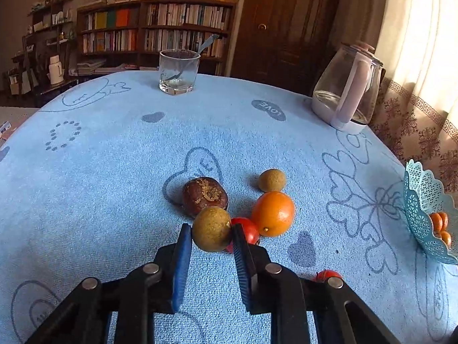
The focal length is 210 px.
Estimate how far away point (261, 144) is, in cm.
26.8
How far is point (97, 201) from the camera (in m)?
0.165
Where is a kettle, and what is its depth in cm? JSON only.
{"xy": [344, 95], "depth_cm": 30.1}
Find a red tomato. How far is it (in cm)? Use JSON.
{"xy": [322, 275], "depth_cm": 12.9}
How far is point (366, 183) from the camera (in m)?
0.247
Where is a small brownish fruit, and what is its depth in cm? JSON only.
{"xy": [211, 228], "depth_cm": 11.3}
